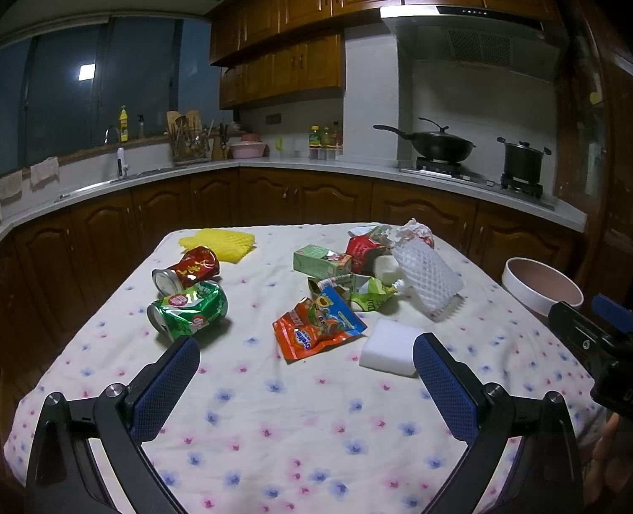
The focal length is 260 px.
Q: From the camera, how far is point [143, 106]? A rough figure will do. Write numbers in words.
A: one hundred thirty-four centimetres
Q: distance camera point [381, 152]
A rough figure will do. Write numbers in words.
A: one hundred twenty-seven centimetres
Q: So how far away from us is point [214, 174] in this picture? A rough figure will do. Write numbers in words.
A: one hundred forty-one centimetres
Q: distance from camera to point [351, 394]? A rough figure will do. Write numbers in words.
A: twenty-one centimetres
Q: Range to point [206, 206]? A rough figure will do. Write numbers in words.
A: one hundred thirty-nine centimetres
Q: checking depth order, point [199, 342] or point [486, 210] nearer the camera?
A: point [199, 342]
